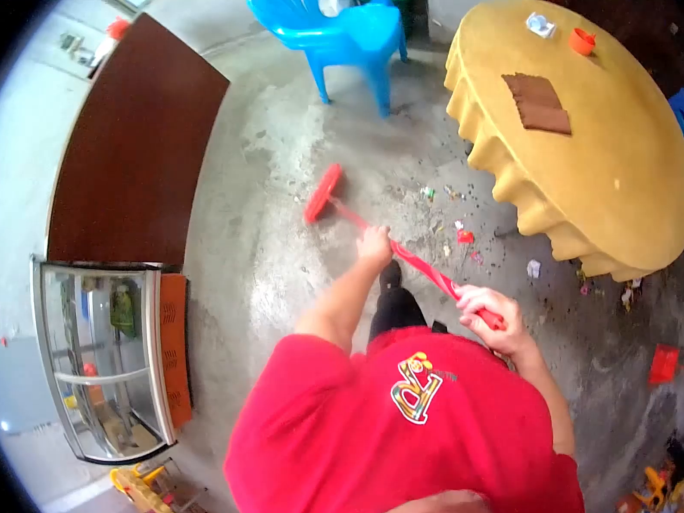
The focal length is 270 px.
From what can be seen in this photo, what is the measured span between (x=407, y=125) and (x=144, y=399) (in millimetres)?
2222

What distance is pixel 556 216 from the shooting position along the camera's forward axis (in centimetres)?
48.2

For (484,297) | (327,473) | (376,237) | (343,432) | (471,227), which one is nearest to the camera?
(327,473)

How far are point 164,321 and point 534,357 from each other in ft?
5.59

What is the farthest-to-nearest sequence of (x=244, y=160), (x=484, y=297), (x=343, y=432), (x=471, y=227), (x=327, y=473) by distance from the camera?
1. (x=244, y=160)
2. (x=471, y=227)
3. (x=484, y=297)
4. (x=343, y=432)
5. (x=327, y=473)

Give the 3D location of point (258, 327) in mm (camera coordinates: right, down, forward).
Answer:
(-497, 408, 1462)

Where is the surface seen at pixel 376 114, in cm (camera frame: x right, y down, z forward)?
(17.5, -77.7, 128.8)

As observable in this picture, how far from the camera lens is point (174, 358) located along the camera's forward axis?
1.36m

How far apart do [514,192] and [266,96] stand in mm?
1558

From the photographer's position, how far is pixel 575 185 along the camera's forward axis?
1.427 ft

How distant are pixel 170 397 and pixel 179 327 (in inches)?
18.94

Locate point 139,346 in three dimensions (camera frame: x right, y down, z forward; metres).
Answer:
(-1.211, 0.502, 1.155)

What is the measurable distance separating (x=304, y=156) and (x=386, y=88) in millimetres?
606

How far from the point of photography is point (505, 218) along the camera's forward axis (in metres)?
1.10

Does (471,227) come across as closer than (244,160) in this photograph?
Yes

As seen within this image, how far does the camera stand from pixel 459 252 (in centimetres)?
119.2

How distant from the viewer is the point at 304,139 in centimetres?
141.5

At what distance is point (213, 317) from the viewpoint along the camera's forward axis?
153.4cm

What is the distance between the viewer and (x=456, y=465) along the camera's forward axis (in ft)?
0.50

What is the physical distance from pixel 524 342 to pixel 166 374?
1.81 meters

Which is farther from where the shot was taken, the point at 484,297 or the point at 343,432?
the point at 484,297

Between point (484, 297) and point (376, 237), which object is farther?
point (376, 237)

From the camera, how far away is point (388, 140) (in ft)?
4.22
